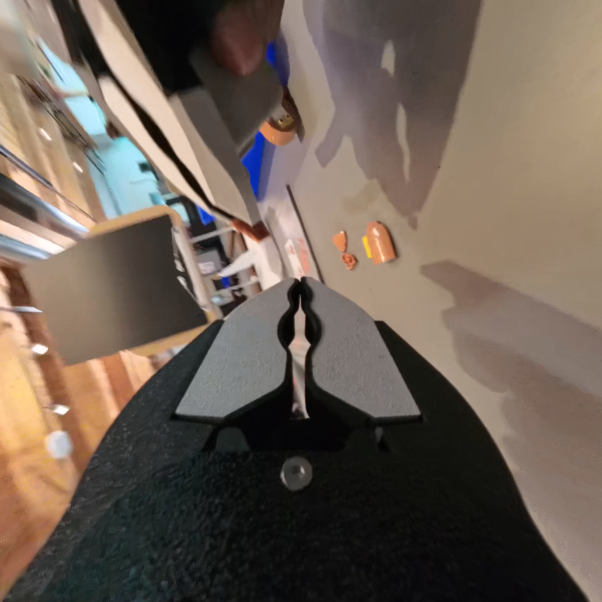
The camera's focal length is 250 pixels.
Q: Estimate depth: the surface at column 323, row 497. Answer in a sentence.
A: The surface at column 323, row 497 has a depth from the camera of 4.6 centimeters.
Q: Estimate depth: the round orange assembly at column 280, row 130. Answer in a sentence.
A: The round orange assembly at column 280, row 130 has a depth from the camera of 22.5 centimeters.
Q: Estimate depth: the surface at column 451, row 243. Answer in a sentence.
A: The surface at column 451, row 243 has a depth from the camera of 13.4 centimeters.
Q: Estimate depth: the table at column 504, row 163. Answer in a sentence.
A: The table at column 504, row 163 has a depth from the camera of 10.1 centimeters.
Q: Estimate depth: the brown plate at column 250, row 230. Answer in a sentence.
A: The brown plate at column 250, row 230 has a depth from the camera of 13.2 centimeters.
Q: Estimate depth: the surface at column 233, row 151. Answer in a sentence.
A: The surface at column 233, row 151 has a depth from the camera of 10.6 centimeters.
